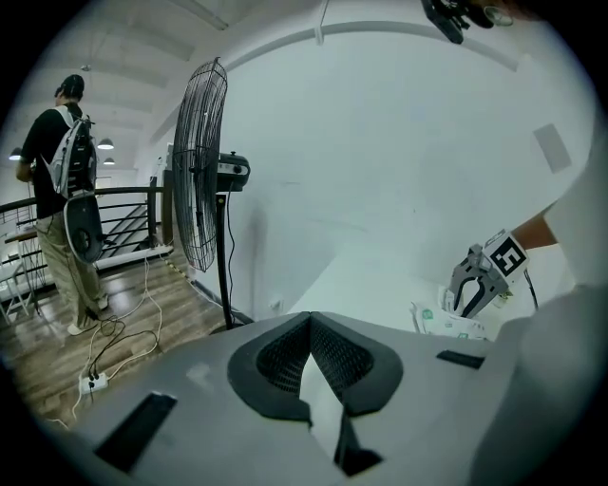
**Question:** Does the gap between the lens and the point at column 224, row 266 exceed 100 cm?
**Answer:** nope

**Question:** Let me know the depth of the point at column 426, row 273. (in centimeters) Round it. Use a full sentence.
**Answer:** The camera is separated from the point at column 426, row 273 by 46 cm.

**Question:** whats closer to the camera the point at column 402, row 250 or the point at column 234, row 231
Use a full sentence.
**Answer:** Of the point at column 402, row 250 and the point at column 234, row 231, the one in front from the camera's view is the point at column 402, row 250.

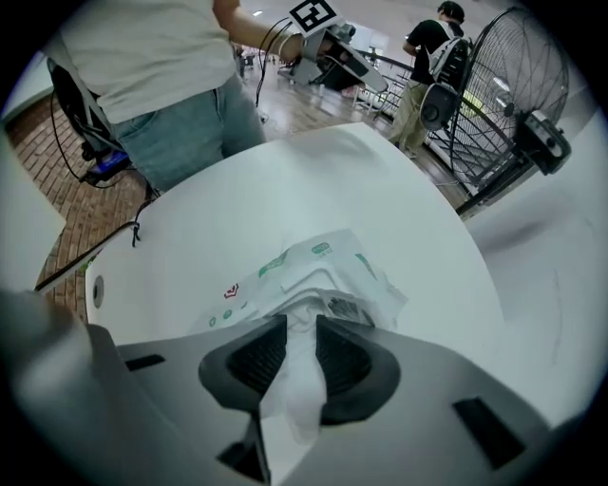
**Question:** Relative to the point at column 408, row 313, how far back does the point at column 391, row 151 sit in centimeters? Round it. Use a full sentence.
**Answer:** Measured from the camera, the point at column 391, row 151 sits behind the point at column 408, row 313 by 10 cm.

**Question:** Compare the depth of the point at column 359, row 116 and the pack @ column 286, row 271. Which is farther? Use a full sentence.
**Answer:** Of the point at column 359, row 116 and the pack @ column 286, row 271, the one farther from the camera is the point at column 359, row 116.

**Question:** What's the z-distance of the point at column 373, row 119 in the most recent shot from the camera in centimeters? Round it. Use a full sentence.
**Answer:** Judging by eye, the point at column 373, row 119 in the most recent shot is 164 cm from the camera.

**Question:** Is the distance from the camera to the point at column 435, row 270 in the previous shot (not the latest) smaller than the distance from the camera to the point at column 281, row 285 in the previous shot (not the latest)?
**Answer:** yep

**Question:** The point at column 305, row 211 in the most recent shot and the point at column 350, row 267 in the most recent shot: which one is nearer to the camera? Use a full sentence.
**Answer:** Of the point at column 305, row 211 in the most recent shot and the point at column 350, row 267 in the most recent shot, the lower depth value goes to the point at column 350, row 267 in the most recent shot.

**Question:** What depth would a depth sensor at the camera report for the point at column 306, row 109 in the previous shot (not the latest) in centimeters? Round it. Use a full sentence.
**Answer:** The point at column 306, row 109 in the previous shot (not the latest) has a depth from the camera of 53 cm.

